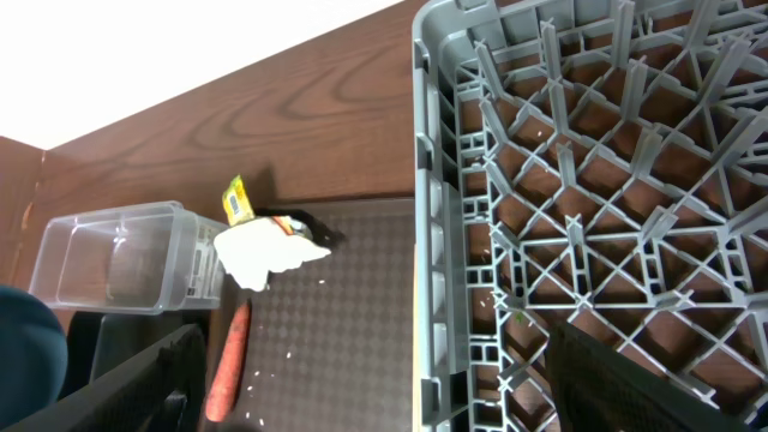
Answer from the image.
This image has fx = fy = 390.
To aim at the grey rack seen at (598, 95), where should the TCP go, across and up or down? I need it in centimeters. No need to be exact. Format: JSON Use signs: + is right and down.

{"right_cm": 19, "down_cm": -3}

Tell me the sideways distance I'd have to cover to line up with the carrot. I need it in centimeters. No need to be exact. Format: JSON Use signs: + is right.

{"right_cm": -17}

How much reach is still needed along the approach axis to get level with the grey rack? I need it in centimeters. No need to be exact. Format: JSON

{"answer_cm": 28}

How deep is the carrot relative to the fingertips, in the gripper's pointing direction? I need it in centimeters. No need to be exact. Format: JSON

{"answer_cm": 28}

